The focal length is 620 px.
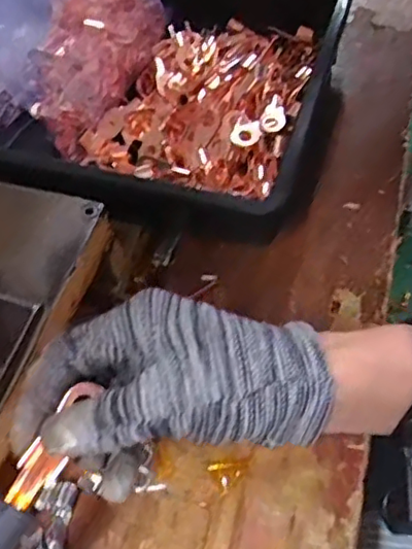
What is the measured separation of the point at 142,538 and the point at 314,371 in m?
0.167

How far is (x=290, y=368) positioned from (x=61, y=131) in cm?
32.5

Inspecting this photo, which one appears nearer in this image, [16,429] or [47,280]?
[16,429]

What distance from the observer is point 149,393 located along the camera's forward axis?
0.786ft

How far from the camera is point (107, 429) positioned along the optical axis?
0.241m

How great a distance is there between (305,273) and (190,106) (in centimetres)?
15.7

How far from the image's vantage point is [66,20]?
1.628ft

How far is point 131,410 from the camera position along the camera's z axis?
0.788 ft

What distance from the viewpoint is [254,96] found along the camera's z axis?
469 mm

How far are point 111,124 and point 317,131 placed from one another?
161mm

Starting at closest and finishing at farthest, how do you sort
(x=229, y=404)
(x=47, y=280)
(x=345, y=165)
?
1. (x=229, y=404)
2. (x=47, y=280)
3. (x=345, y=165)

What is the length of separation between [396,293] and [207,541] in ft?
3.049

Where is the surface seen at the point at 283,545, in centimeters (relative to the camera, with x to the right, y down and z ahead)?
(4.2, 14.6, 33.6)

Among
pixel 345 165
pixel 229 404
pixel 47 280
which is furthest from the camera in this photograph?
pixel 345 165

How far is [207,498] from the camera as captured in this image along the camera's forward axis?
1.160 ft

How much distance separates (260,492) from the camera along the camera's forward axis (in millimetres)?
352

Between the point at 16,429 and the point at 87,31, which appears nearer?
the point at 16,429

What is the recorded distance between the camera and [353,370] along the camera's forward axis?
254 millimetres

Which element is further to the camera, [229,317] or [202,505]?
[202,505]

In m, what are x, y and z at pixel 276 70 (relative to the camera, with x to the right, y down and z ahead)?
(0.055, -0.157, 0.478)

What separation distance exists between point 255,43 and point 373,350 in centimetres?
32.3

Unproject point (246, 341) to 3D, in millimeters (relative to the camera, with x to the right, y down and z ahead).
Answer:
(16, 27, 250)

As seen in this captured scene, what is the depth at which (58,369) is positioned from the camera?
25.9 centimetres
